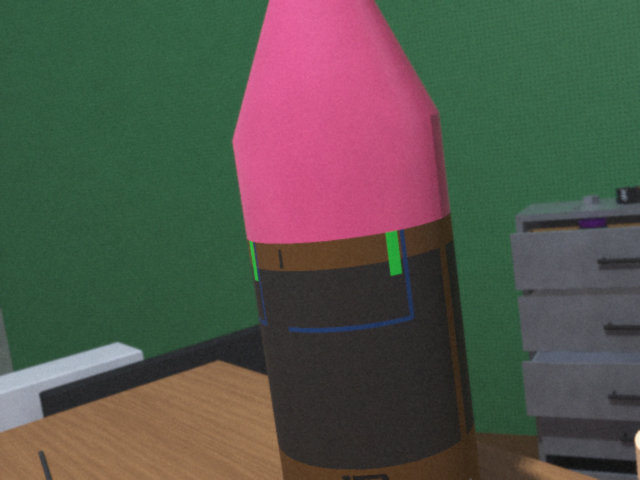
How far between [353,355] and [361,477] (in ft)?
0.143

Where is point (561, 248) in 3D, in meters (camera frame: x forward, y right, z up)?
(1.861, 0.561, -0.020)

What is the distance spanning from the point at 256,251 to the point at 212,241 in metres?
2.807

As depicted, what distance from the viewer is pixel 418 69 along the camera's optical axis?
2.570 metres

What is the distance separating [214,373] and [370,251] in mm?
412

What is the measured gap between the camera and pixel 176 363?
1.595m

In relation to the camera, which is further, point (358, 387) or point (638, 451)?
point (358, 387)

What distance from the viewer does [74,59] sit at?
3.194 meters

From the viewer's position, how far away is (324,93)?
0.260 metres

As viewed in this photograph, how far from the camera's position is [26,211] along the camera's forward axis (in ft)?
11.402

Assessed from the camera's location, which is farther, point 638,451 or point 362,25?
point 362,25

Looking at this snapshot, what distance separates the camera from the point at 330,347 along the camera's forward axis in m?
0.270

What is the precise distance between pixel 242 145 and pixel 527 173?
2307 millimetres

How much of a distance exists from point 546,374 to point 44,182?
91.58 inches

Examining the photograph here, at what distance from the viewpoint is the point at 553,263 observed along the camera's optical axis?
73.87 inches

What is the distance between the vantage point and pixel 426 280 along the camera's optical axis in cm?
27.2

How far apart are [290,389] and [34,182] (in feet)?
11.075

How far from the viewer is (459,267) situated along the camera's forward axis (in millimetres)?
2637

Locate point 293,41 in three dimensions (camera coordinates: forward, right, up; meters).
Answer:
(0.268, -0.009, 0.066)

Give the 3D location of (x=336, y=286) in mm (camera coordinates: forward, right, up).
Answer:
(265, 5, -15)
